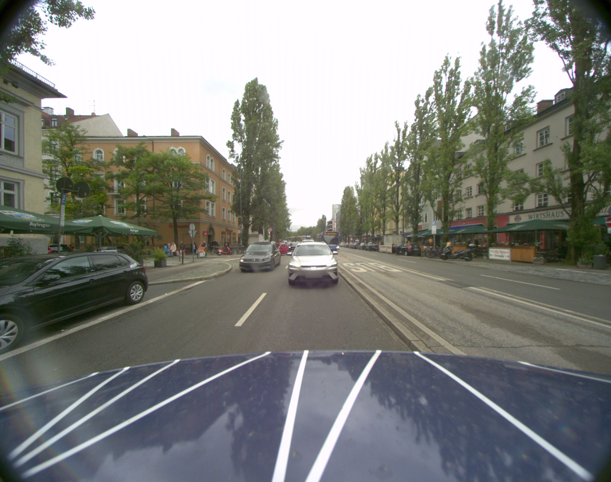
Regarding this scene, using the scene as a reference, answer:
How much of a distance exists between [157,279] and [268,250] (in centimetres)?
572

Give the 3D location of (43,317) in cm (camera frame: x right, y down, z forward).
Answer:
(-442, 124, 361)

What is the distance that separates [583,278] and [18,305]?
17884 mm

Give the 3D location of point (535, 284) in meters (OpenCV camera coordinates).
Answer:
(9.01, 1.61, 8.44)

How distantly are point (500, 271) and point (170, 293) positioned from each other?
54.0ft

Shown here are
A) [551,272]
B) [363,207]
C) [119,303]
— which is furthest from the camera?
[363,207]

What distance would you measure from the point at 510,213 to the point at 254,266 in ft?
93.4

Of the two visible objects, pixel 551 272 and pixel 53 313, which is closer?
pixel 53 313

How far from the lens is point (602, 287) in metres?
8.01

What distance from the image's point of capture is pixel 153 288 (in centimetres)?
810

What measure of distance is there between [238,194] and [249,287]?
86.1 feet

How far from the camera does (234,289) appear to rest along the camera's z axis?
7.90 m

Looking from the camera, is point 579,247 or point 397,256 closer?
point 579,247

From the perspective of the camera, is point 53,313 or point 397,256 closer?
point 53,313

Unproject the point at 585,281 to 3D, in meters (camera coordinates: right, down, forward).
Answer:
(11.65, 1.59, 8.97)

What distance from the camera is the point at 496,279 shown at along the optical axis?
9.54 m

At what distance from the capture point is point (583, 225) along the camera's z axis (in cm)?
1270

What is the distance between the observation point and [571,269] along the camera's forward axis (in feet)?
40.0

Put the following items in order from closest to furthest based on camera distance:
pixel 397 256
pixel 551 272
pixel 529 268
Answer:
1. pixel 551 272
2. pixel 529 268
3. pixel 397 256

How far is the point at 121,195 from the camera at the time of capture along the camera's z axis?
2731 cm

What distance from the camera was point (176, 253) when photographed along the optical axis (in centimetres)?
2891

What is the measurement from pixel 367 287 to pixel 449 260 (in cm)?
1464

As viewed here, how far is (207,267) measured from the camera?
45.0 feet
